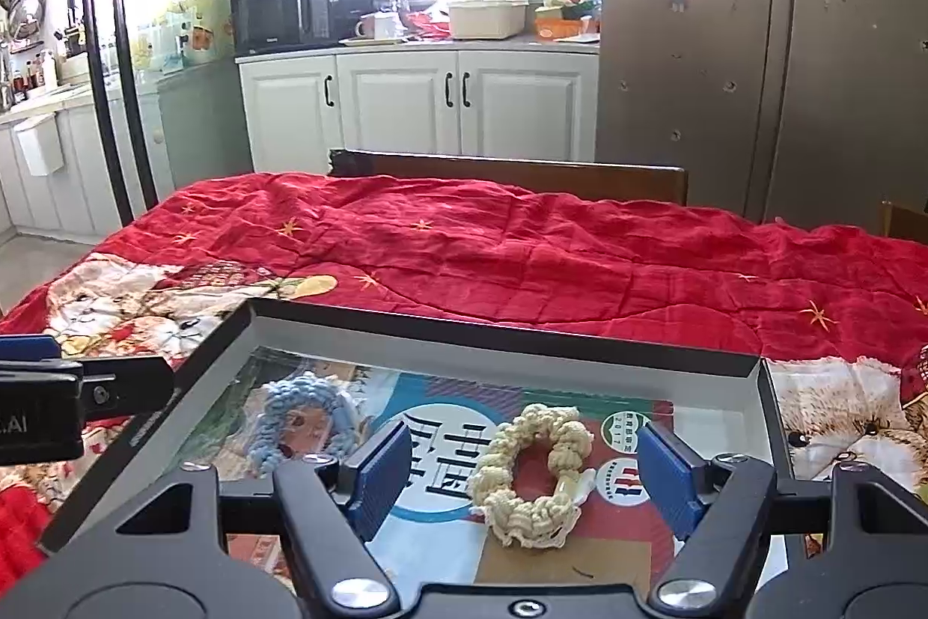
(1) Say the black microwave at (290, 12) is blown leftward. Does it drift toward the middle or the edge of the image?
Solution: the edge
(2) Photographed from the same distance, which would take up more pixels in the image, the black microwave at (290, 12) or the cream scrunchie at (539, 522)?
Solution: the black microwave
(3) Placing ten identical items end to end, which would make the shorter row: ten of the black microwave at (290, 12) or the cream scrunchie at (539, 522)?
Solution: the cream scrunchie
